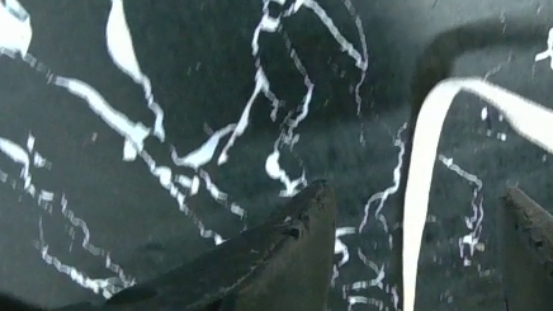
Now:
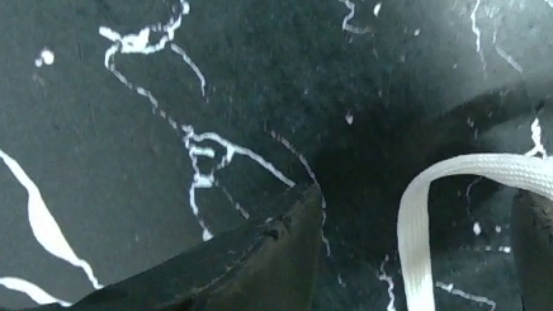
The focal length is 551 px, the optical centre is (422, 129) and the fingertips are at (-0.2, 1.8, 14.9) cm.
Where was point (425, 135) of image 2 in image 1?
[463, 21]
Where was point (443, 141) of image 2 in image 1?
[476, 29]
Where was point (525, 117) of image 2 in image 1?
[546, 22]
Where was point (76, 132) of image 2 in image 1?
out of view
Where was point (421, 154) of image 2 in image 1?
[456, 38]
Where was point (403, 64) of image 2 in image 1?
out of view
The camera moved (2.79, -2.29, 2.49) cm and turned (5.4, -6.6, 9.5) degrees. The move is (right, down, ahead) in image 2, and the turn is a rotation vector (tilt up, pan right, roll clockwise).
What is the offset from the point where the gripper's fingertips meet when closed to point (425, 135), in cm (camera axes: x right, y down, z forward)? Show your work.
Same point in image 1: (463, 21)
Lens distortion: small
Corrected for the turn = (463, 21) rotated by (-5.4, 6.6, -9.5) degrees = (512, 62)
Disparity in x = 512 - 425 = 87 px
Pixels from centre = 512 - 422 = 90 px
Depth = (focal length × move right - pixels from centre × move ahead) / disparity = (551 × 2.79 - 90 × 2.49) / 87 = (1537.29 - 224.1) / 87 = 1313.19 / 87 = 15.1 cm
Right of the camera = (x - centre x) × depth / focal length = (425 - 422) × 15.1 / 551 = 0.1 cm
Down from the camera = (y - centre y) × depth / focal length = (135 - 129) × 15.1 / 551 = 0.2 cm
From the fingertips = (right, down, depth) - fingertips = (0.1, 0.2, 15.1) - (-0.2, 1.8, 14.9) = (0.3, -1.6, 0.2) cm
Between the fingers? maybe
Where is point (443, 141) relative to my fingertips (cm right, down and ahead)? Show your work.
Same point in image 1: (476, 29)
Lens distortion: small
Corrected for the turn = (476, 29) rotated by (-5.4, 6.6, -9.5) degrees = (527, 68)
Disparity in x = 527 - 443 = 84 px
Pixels from centre = 527 - 422 = 105 px
Depth = (focal length × move right - pixels from centre × move ahead) / disparity = (551 × 2.79 - 105 × 2.49) / 84 = (1537.29 - 261.45) / 84 = 1275.84 / 84 = 15.2 cm
Right of the camera = (x - centre x) × depth / focal length = (443 - 422) × 15.2 / 551 = 0.6 cm
Down from the camera = (y - centre y) × depth / focal length = (141 - 129) × 15.2 / 551 = 0.3 cm
From the fingertips = (right, down, depth) - fingertips = (0.6, 0.3, 15.2) - (-0.2, 1.8, 14.9) = (0.8, -1.5, 0.3) cm
Between the fingers? maybe
